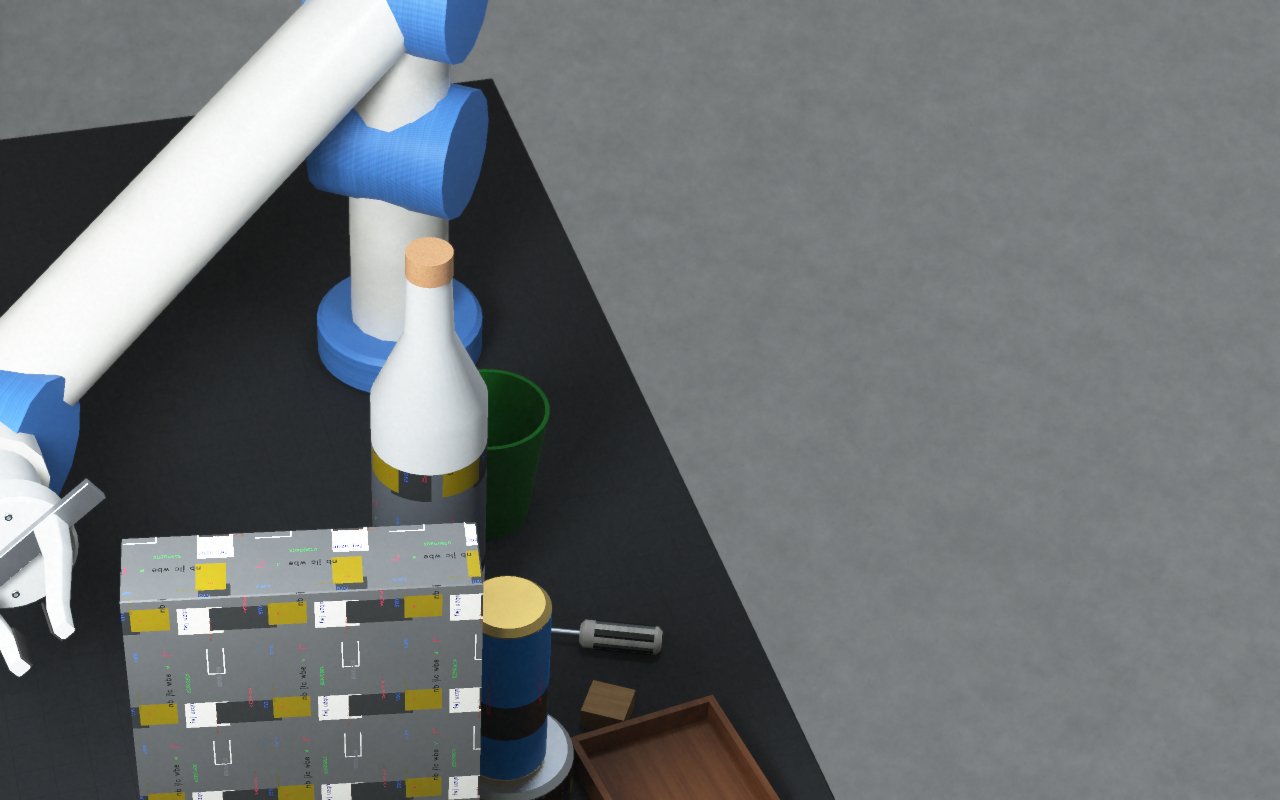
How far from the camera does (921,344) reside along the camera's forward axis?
333.8cm

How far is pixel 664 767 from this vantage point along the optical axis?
1704 millimetres

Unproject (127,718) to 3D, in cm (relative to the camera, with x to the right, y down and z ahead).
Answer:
(-33.5, 20.8, 171.6)

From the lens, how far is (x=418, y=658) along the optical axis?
145.4 centimetres

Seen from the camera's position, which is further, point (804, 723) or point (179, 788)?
point (804, 723)

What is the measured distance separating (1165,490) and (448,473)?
5.378 ft

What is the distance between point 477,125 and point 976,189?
5.916ft

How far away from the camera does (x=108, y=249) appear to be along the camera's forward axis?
1696mm

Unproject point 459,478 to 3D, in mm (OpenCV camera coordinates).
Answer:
(-117, 51, 1699)

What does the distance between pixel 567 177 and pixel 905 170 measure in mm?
470

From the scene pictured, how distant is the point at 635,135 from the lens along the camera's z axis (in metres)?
3.665

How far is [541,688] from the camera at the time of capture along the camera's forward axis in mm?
1603

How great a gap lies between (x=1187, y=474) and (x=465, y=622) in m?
1.889

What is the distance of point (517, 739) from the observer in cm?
161.7

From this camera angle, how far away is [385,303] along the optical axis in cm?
195.2

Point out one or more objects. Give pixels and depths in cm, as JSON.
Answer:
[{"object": "screwdriver", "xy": [617, 636], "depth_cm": 177.2}, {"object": "block", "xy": [606, 705], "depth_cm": 172.6}]

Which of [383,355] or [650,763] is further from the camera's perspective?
[383,355]
